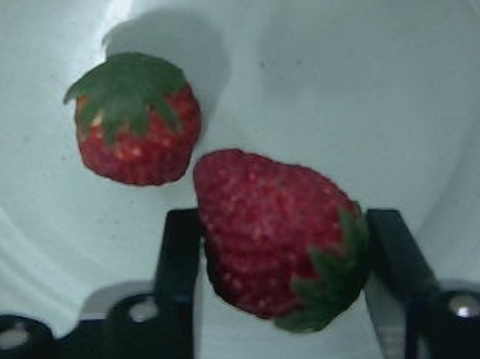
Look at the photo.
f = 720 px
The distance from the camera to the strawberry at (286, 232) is 5.4in.
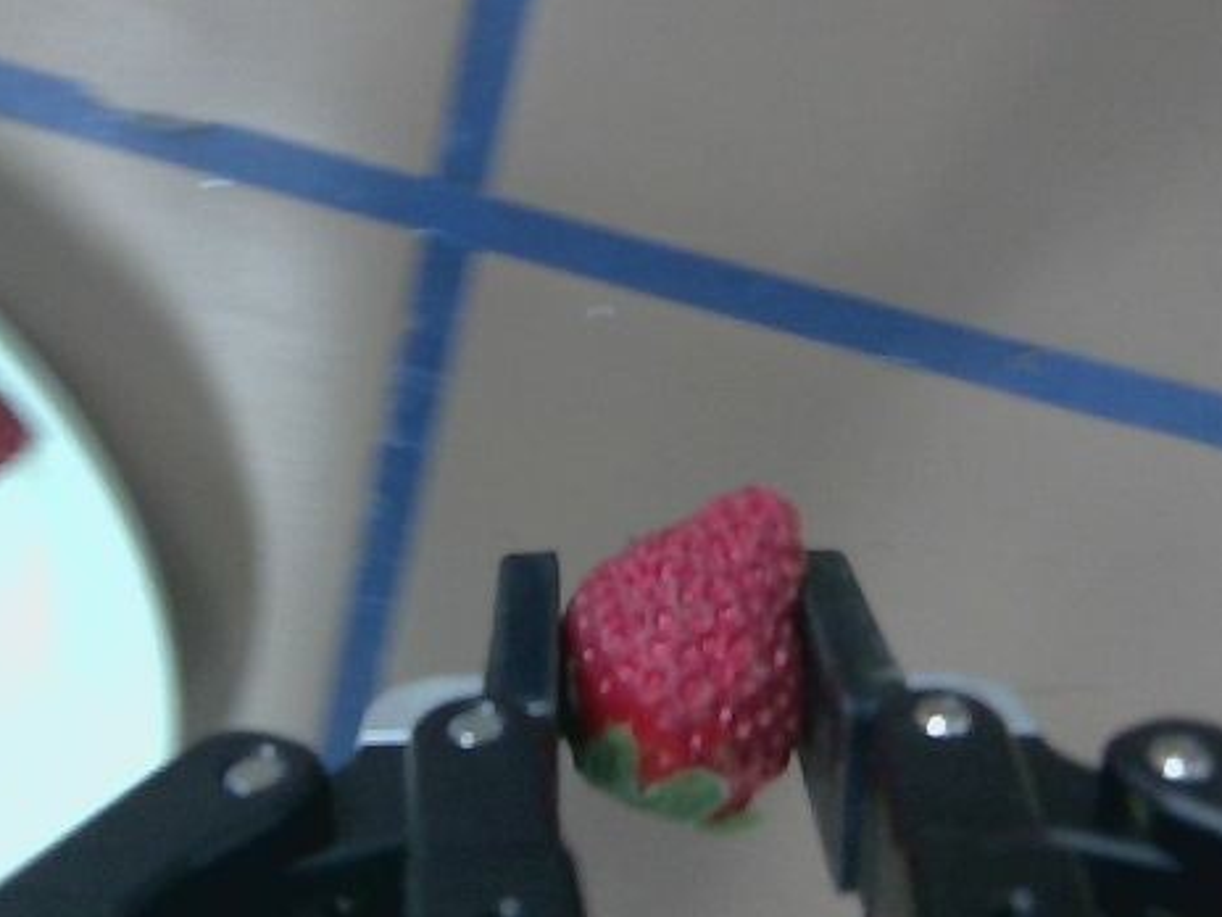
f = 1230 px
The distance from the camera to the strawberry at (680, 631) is 5.2in.
